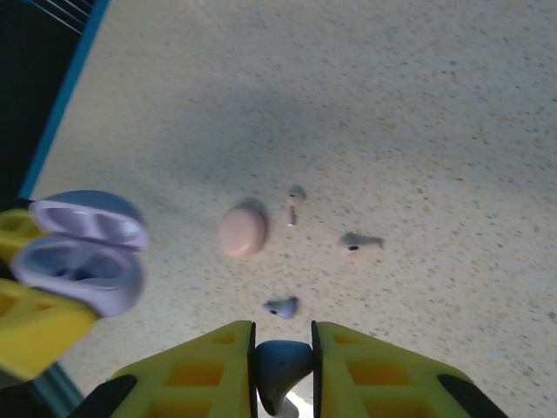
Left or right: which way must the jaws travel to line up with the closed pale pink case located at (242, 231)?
Left!
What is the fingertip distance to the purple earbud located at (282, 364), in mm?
Looks like 8 millimetres.
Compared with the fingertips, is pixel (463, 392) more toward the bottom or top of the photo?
Pixel (463, 392) is closer to the bottom edge than the fingertips.
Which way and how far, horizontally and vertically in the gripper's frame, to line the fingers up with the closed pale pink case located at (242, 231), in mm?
Shift 36 millimetres to the left and 81 millimetres down.
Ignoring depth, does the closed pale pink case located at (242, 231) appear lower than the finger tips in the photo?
No.
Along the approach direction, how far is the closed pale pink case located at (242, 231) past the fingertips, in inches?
Close to 8.0 inches.
